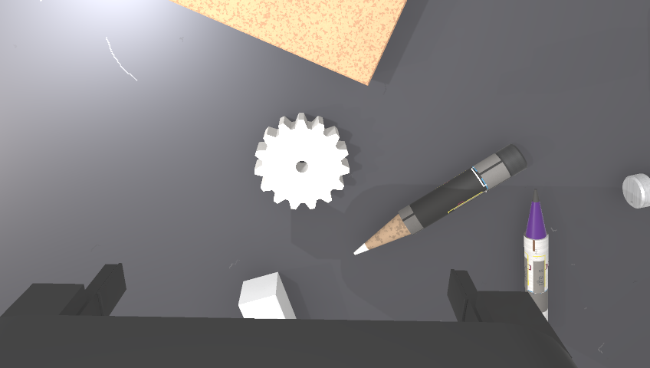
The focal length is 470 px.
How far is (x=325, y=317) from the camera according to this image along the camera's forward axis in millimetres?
302

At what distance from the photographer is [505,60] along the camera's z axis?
0.243 m

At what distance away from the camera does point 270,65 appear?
239 millimetres

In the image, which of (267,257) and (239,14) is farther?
(267,257)

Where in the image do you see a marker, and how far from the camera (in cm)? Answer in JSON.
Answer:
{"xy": [450, 196], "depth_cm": 25.5}

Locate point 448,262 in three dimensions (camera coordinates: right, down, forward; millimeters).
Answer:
(76, 49, 289)

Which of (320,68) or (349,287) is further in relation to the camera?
(349,287)

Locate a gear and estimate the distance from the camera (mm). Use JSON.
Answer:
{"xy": [296, 149], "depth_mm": 241}

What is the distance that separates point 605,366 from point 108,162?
353mm

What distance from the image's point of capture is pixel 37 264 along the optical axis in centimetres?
27.8

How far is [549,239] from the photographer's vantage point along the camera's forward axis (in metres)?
0.286

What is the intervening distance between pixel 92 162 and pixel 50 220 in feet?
0.153

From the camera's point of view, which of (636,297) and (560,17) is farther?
(636,297)

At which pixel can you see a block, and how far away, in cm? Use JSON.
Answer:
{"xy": [265, 298], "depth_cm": 26.5}

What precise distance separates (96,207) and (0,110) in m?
0.068

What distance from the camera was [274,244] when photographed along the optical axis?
280 mm

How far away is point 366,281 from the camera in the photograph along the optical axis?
29.2 centimetres

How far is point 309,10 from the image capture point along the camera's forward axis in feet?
0.677

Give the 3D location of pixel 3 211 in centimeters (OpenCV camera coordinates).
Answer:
(-18.3, 1.5, 26.4)

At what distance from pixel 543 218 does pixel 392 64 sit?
12.6 cm
